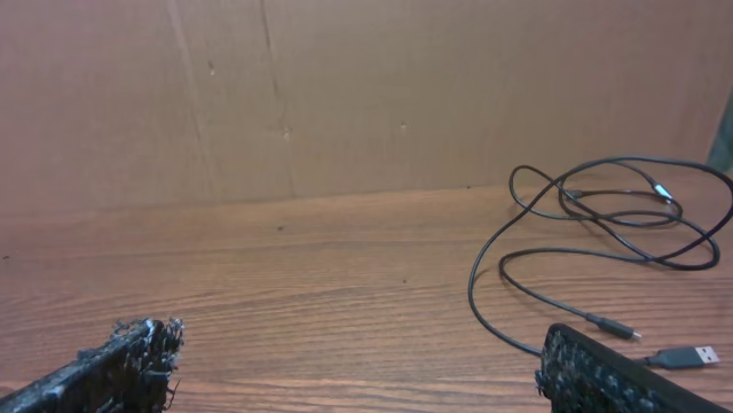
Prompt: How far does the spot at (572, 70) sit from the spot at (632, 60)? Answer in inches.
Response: 3 inches

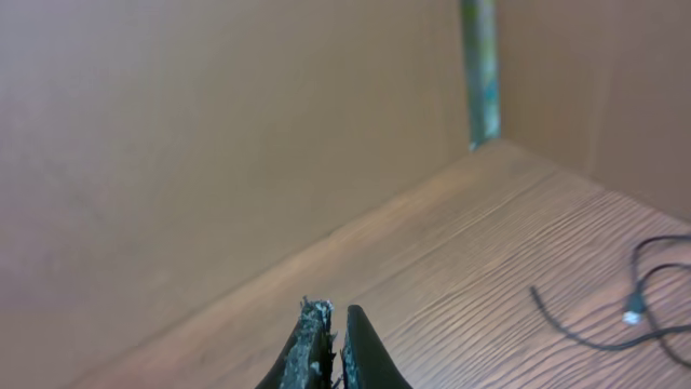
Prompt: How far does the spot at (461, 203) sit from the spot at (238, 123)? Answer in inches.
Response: 17 inches

